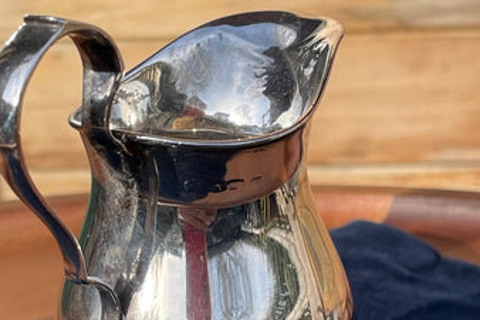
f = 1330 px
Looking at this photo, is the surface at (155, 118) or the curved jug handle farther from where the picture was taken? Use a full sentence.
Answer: In this photo, of the surface at (155, 118) and the curved jug handle, the more distant one is the surface at (155, 118).
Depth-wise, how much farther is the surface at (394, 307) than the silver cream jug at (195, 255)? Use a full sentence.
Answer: Subtracting the depth of the silver cream jug at (195, 255) from that of the surface at (394, 307) gives 10.0 centimetres.
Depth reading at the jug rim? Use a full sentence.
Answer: Looking through the camera, the jug rim is about 25.0 centimetres away.
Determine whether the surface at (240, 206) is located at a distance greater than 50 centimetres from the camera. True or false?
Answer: false
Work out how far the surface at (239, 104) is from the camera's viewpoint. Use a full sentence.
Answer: The camera sees the surface at (239, 104) at a depth of 24.7 centimetres.
